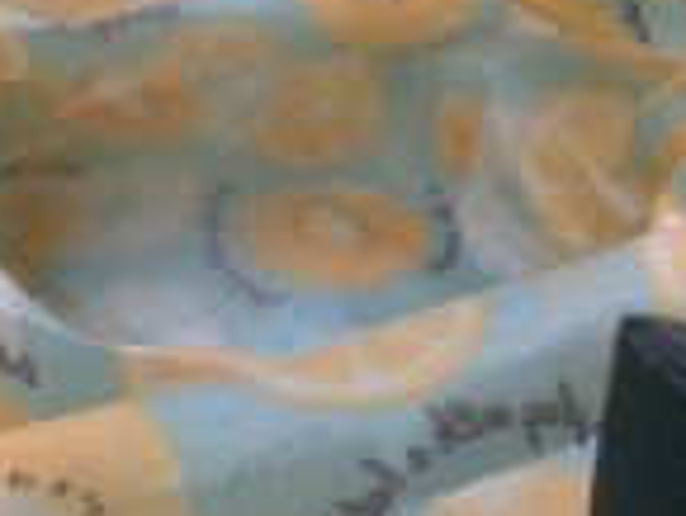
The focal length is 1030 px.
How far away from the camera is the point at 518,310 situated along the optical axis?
0.409 ft

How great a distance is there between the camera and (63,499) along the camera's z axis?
0.342 ft

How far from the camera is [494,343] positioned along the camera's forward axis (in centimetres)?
12.0

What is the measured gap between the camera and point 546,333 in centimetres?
12.4

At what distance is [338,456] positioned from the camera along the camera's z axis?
0.110 meters

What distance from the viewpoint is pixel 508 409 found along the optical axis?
0.119m

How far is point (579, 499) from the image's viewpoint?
0.115 meters
